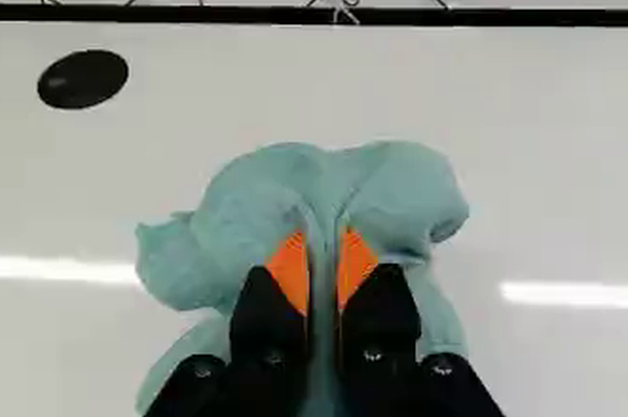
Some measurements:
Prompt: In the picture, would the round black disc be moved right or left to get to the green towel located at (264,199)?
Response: right

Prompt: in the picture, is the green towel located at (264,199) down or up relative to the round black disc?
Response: down

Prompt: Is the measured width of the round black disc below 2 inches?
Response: no

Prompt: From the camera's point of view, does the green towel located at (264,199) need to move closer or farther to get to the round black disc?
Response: farther

